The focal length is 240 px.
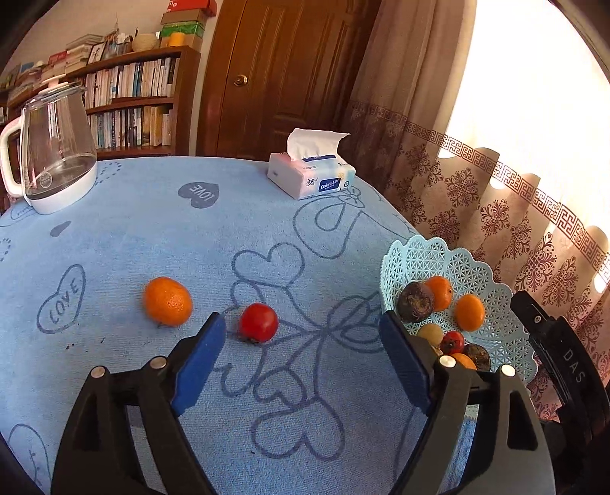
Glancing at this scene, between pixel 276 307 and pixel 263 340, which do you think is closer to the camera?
pixel 263 340

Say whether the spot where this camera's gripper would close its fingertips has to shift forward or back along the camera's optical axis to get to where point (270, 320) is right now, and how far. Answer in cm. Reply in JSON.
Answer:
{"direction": "forward", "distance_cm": 3.2}

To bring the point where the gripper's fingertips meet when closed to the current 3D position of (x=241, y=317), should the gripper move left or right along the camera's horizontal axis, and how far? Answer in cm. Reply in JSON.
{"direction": "left", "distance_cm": 4.5}

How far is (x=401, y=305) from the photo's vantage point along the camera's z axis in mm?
208

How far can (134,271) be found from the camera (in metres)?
0.18

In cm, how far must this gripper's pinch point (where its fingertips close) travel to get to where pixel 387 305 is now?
6.3

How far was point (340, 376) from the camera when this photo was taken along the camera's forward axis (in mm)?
160

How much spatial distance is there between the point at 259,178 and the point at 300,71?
1039 mm

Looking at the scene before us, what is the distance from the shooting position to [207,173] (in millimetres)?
356

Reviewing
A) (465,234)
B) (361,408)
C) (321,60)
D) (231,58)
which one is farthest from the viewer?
(321,60)

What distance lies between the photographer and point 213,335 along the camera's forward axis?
0.314 feet

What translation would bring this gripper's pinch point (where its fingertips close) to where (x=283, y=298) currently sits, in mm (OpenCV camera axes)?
(-17, 7, 75)

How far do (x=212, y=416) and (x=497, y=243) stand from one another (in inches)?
29.82

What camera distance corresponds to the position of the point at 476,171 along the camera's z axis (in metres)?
0.59

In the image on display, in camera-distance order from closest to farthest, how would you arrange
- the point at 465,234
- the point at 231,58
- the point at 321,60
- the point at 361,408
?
the point at 361,408 < the point at 465,234 < the point at 231,58 < the point at 321,60

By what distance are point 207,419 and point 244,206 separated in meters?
0.25

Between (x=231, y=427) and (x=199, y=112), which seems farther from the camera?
(x=199, y=112)

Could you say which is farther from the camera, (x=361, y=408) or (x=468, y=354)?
(x=468, y=354)

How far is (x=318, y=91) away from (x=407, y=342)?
4.445 ft

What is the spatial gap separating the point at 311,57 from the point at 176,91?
0.72m

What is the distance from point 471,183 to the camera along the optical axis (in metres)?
0.62

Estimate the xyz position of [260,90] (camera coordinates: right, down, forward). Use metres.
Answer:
(-0.223, -0.862, 1.028)

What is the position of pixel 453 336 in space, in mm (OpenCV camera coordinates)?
(141, 80, 177)

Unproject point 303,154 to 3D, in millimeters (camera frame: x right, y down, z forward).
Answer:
(1, -157, 356)

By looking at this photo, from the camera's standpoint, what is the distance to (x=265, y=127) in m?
1.16

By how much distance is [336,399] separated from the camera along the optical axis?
14.4 centimetres
